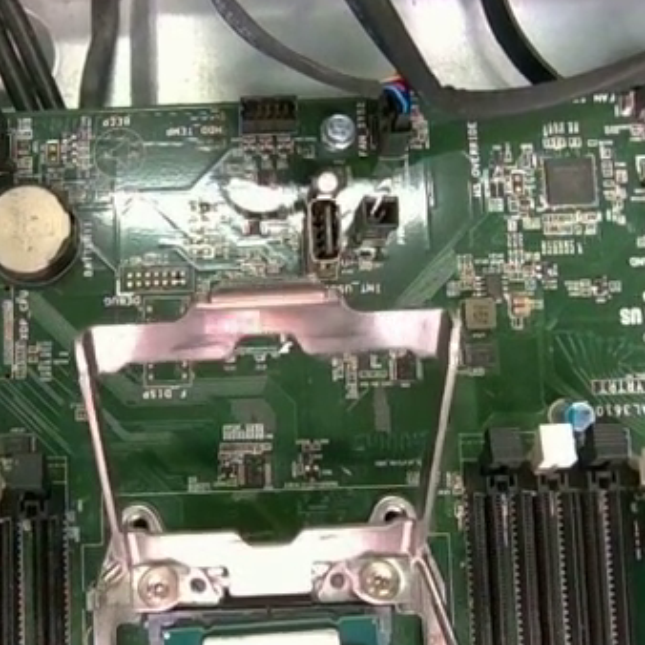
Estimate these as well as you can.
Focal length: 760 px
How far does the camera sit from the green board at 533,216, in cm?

roughly 17.0 centimeters

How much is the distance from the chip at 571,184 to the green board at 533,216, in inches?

roughly 0.5 inches

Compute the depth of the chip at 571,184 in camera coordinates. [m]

roughly 0.171 meters

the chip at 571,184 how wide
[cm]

roughly 1.2 centimeters

